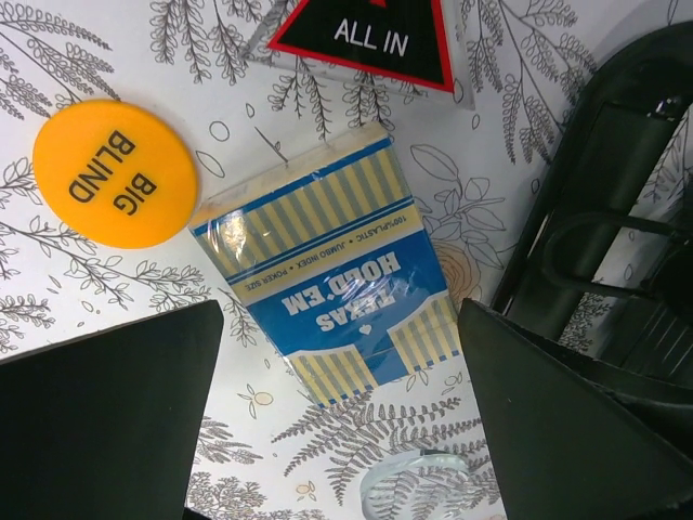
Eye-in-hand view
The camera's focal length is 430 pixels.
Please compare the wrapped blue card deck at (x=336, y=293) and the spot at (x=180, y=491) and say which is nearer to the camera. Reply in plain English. The spot at (x=180, y=491), I think.
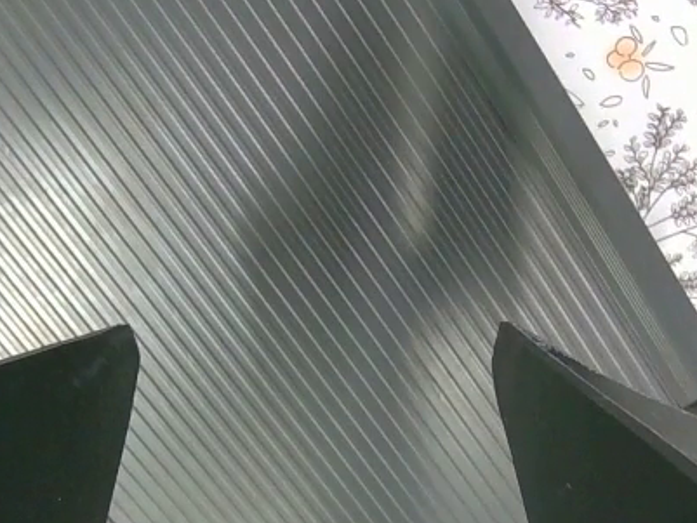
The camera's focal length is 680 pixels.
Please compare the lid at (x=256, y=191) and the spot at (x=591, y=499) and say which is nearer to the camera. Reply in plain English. The spot at (x=591, y=499), I think.
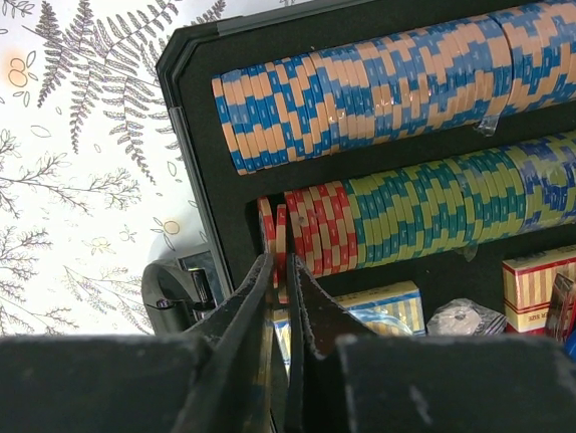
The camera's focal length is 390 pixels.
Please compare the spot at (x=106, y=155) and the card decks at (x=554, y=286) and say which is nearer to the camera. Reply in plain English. The card decks at (x=554, y=286), I think.
